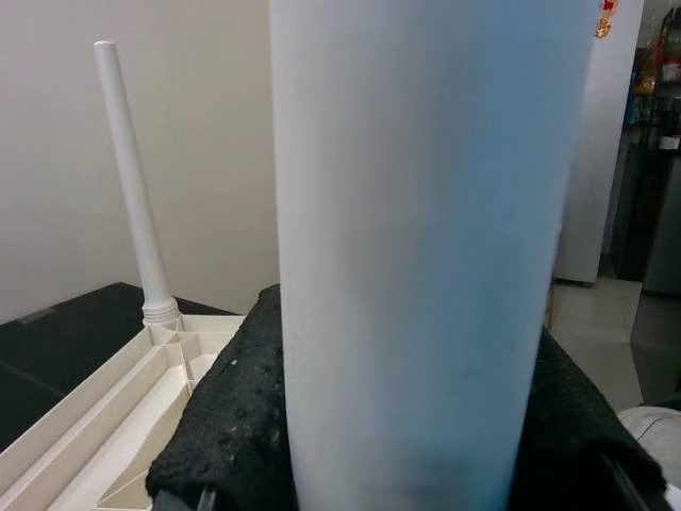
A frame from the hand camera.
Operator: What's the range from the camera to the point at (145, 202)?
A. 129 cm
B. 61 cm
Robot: B. 61 cm
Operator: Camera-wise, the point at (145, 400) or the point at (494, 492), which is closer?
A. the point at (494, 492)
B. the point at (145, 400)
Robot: A. the point at (494, 492)
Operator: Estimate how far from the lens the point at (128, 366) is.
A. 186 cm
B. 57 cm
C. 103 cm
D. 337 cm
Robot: B. 57 cm
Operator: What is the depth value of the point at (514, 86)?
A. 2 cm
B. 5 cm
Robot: B. 5 cm
